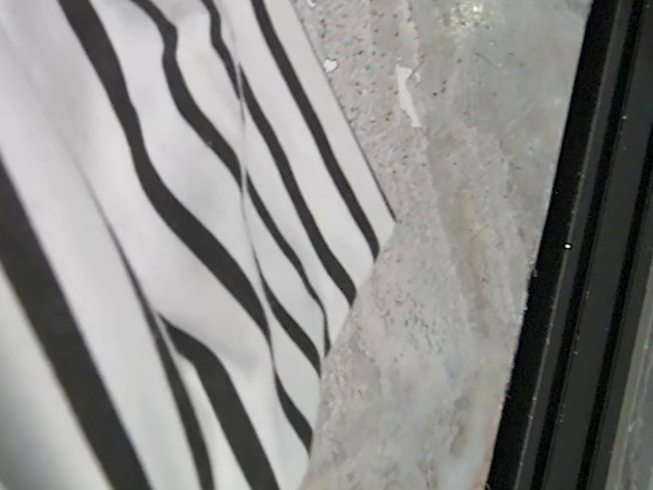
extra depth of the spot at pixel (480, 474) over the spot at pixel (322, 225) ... 6 cm
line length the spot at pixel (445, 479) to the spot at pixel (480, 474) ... 2 cm
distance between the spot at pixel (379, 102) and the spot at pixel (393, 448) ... 12 cm
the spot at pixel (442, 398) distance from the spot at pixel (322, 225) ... 9 cm
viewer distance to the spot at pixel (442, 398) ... 27 cm
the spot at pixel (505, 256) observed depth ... 28 cm
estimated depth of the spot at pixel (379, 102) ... 23 cm
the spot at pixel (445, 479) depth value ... 27 cm
